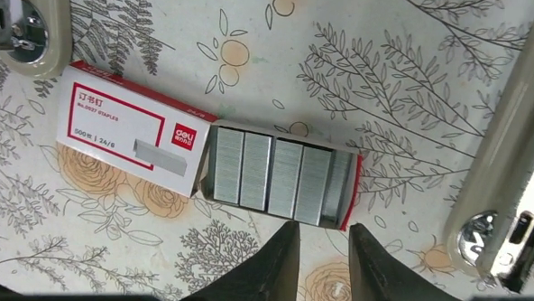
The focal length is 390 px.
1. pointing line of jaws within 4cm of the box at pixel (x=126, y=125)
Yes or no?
no
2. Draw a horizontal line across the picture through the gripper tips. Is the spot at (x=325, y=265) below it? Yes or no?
yes
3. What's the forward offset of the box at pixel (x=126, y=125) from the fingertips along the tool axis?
1.9in
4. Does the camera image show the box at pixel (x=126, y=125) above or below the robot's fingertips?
above
